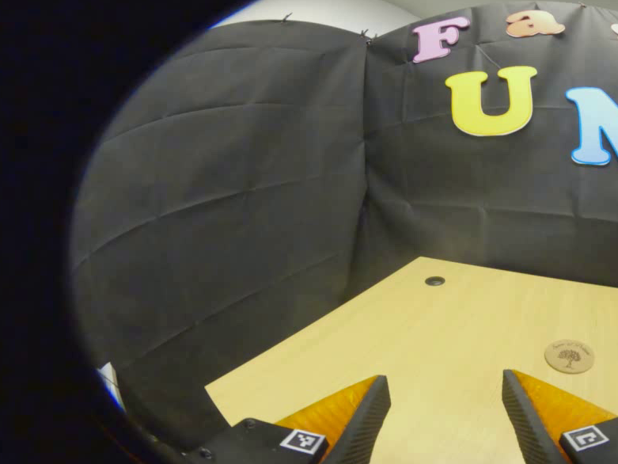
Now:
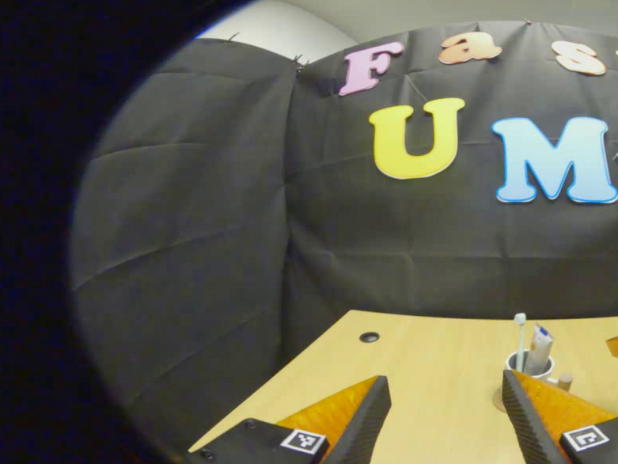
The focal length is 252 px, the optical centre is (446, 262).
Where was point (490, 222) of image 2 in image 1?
[564, 182]
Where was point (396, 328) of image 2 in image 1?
[461, 276]
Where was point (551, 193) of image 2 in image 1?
out of view
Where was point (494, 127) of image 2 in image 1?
[568, 94]
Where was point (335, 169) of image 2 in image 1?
[415, 127]
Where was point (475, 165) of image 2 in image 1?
[550, 127]
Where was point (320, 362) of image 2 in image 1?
[382, 299]
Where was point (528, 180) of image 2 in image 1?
[602, 145]
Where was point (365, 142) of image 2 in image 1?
[442, 103]
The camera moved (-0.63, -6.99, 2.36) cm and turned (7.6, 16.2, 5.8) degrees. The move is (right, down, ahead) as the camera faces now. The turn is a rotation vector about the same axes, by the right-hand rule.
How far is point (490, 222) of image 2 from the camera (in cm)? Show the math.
Same point in image 1: (564, 182)
Lens distortion: too large to triangulate
Estimated depth ≈ 80.1 cm
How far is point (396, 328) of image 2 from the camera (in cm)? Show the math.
Same point in image 1: (461, 276)
Lens distortion: too large to triangulate
Estimated depth ≈ 74.5 cm
